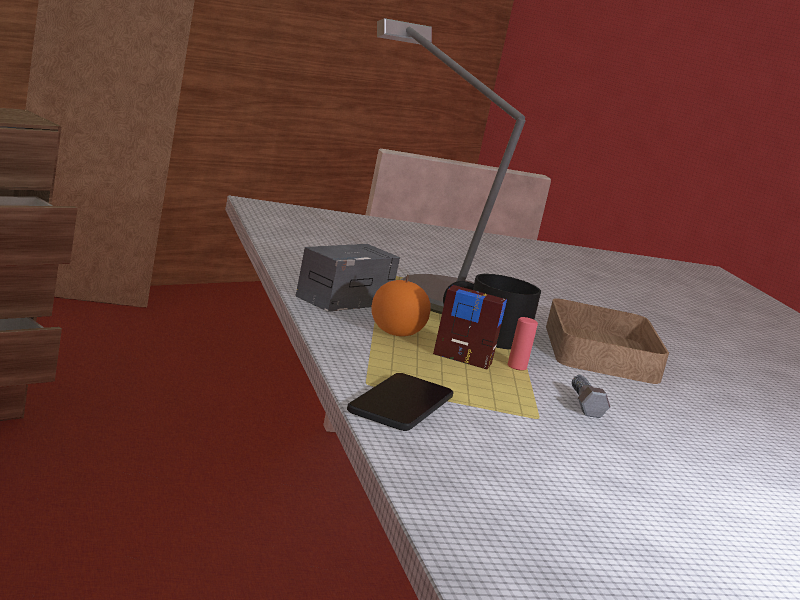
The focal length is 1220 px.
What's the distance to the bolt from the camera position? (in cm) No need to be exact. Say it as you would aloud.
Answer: one hundred forty-three centimetres
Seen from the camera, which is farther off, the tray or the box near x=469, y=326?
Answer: the tray
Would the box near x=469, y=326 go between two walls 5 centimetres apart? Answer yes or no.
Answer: no
